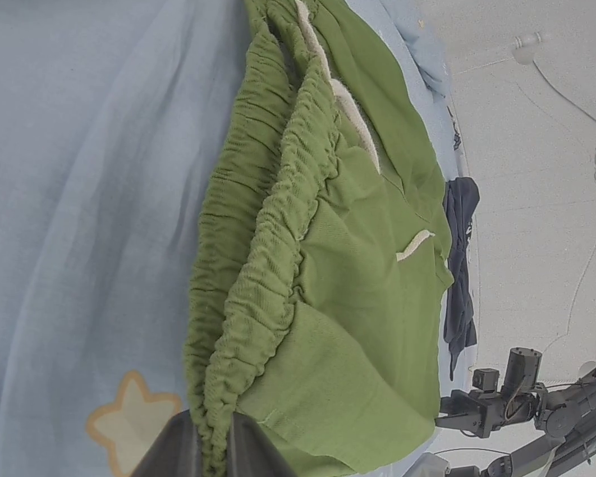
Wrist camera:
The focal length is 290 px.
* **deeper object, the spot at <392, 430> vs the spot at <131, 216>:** The spot at <392, 430>.
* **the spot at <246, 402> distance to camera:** 89 mm.
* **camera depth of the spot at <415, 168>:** 261 mm.
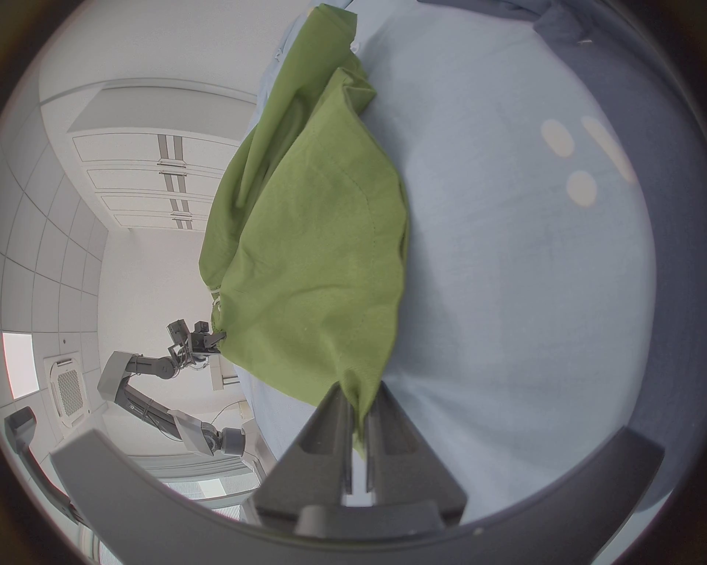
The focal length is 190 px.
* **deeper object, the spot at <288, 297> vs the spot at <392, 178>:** The spot at <288, 297>.
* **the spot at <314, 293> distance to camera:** 123 mm.
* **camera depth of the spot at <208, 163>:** 1062 mm.
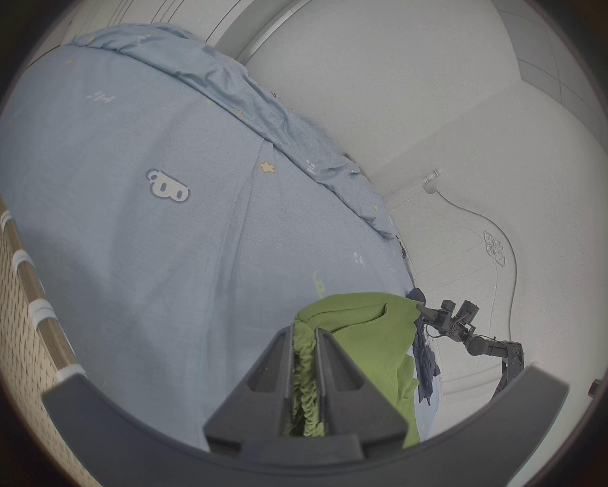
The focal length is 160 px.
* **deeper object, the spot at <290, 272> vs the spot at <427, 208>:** The spot at <427, 208>.
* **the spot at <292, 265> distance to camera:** 223 mm.
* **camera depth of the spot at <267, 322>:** 156 mm.
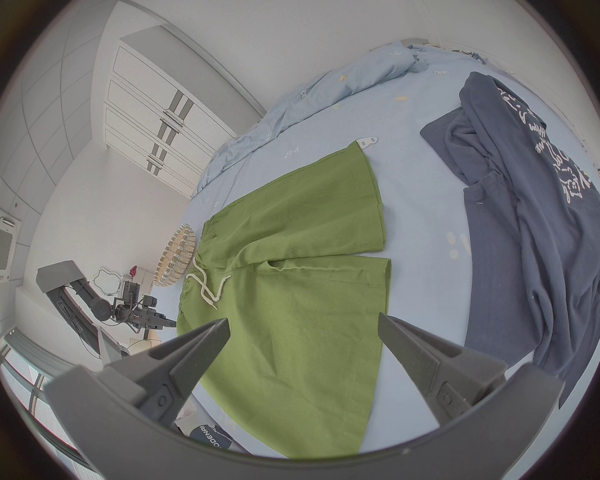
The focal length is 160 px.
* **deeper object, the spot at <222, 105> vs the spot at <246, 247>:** The spot at <222, 105>.
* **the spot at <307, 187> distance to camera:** 266 mm.
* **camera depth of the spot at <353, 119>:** 340 mm.
